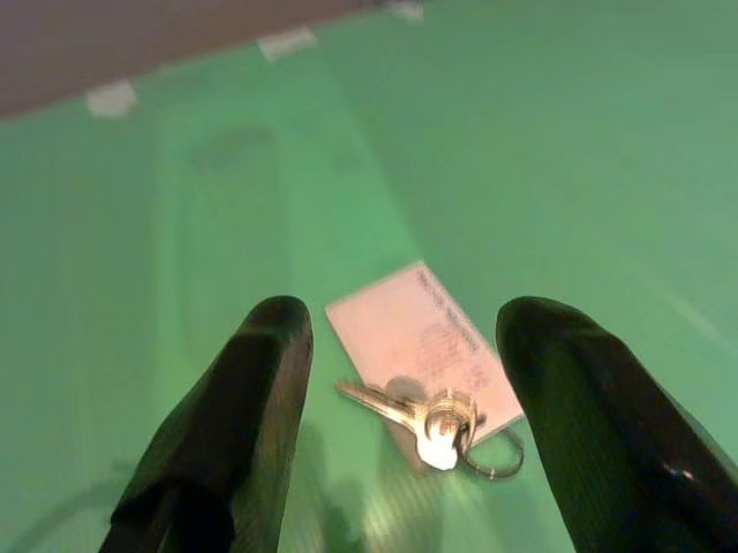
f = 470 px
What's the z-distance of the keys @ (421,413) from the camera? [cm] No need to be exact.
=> approximately 19cm
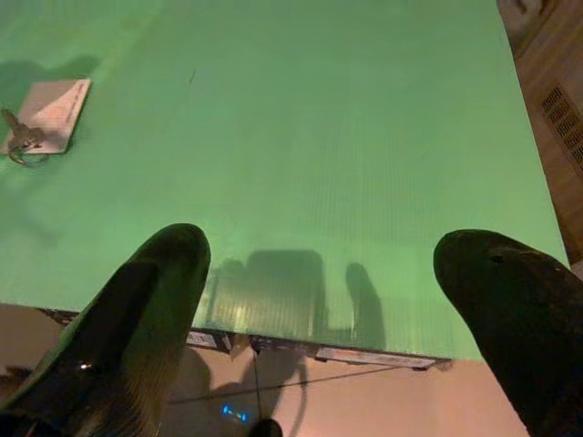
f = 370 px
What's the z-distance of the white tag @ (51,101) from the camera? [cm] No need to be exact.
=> approximately 31cm
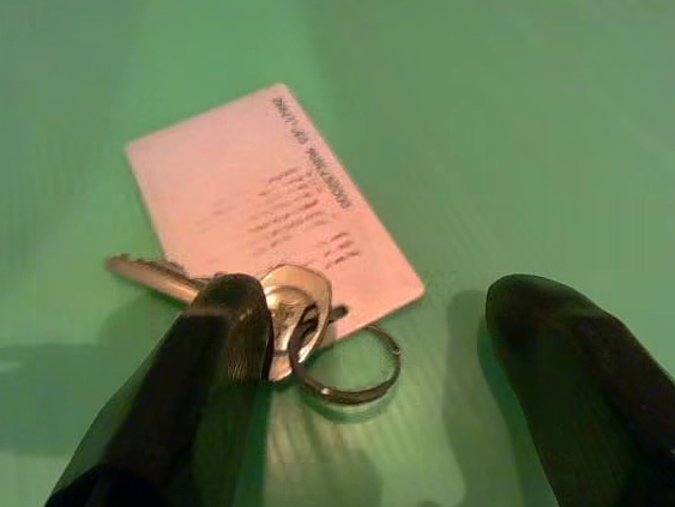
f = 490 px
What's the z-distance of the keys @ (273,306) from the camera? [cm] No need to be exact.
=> approximately 11cm
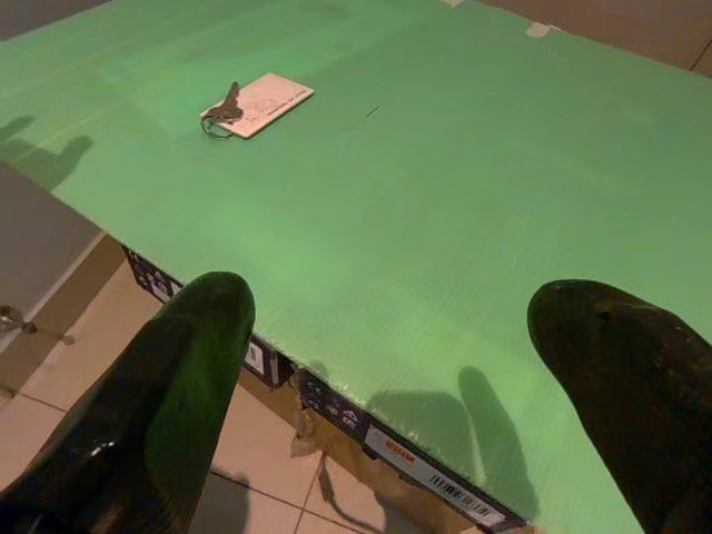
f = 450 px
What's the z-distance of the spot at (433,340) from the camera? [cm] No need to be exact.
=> approximately 23cm
